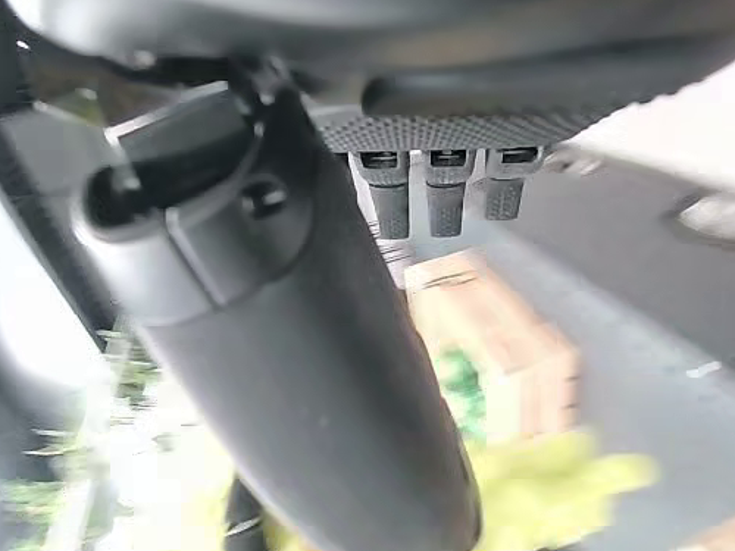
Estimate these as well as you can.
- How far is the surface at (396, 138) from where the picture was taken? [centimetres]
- 8.4 cm, roughly.
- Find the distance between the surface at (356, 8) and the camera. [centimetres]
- It's roughly 4.4 cm from the lens.
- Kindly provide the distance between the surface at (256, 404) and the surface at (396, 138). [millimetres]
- Looks like 54 mm.
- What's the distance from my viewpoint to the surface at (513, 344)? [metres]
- The depth is 0.695 m.
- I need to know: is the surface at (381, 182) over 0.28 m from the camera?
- No
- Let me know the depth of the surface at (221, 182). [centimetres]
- 5.3 cm or so.
